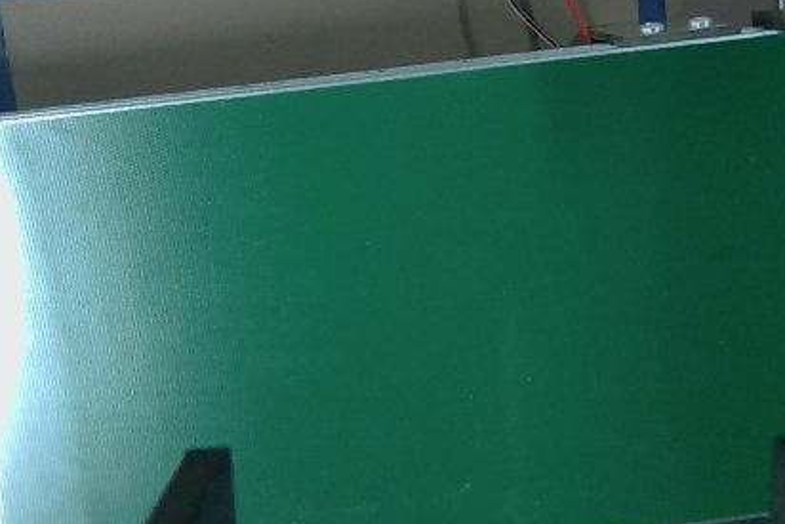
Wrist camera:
the green conveyor belt at (484,305) forward distance from tips along the tool axis: 4.0 in
